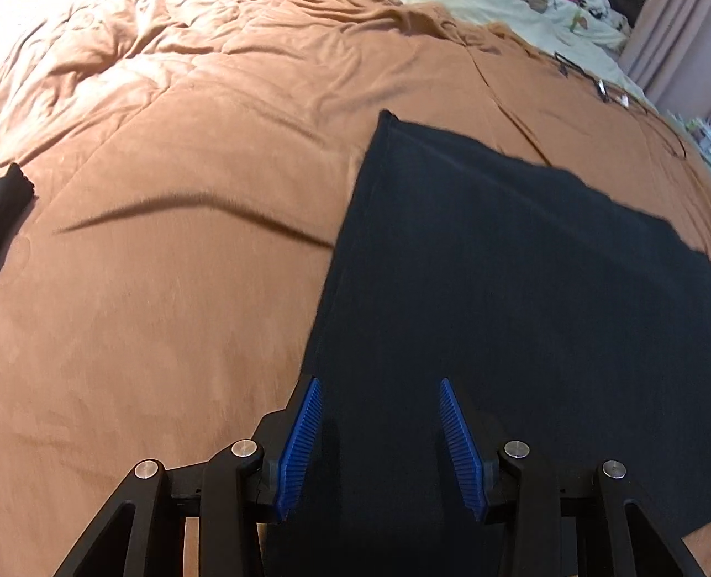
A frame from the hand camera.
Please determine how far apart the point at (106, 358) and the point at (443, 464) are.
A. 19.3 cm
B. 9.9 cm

A

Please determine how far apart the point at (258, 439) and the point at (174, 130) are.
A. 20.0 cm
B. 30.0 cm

B

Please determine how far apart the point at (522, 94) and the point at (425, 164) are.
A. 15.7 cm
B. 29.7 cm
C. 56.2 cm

B

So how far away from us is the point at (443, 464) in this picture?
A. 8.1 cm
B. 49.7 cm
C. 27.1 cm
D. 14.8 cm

D

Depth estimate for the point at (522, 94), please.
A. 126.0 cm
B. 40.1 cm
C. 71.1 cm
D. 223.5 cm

B

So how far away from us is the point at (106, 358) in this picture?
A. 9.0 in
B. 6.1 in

B

